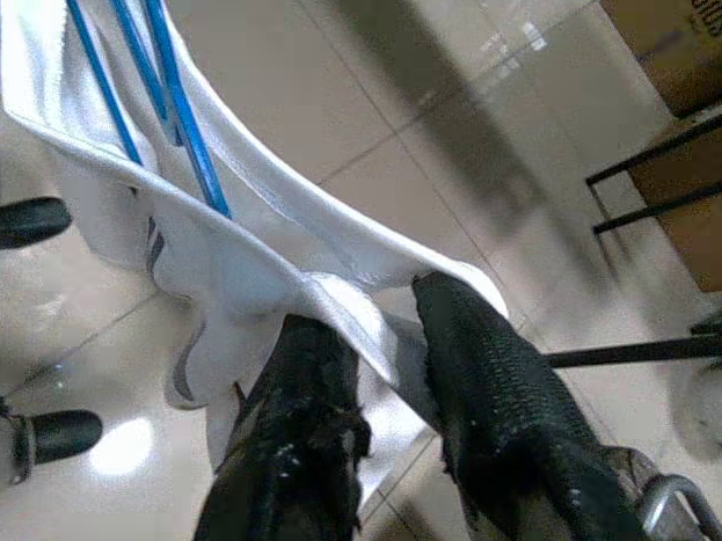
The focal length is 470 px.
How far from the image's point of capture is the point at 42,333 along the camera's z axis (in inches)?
27.53

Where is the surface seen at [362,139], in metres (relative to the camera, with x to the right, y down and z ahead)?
(0.003, -0.283, 1.009)

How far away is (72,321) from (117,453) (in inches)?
8.47

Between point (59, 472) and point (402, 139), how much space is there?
0.881 meters

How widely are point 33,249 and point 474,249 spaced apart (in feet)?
2.779

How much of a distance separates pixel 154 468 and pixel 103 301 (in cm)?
27.6

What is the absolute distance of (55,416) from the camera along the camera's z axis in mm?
682

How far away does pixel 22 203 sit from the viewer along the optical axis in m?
0.718

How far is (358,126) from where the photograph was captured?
101.1 cm

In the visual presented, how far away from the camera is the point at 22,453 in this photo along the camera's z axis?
44.4 cm

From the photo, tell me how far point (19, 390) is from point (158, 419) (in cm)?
20.0

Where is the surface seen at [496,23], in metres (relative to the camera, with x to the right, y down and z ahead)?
(0.371, -0.675, 1.270)

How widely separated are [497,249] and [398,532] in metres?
0.640

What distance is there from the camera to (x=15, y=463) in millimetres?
436

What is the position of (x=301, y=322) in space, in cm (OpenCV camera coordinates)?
(-0.9, 0.8, 7.3)

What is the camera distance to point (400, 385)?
0.250 ft

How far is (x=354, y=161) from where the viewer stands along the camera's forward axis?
992mm

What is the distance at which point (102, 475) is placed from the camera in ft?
2.304
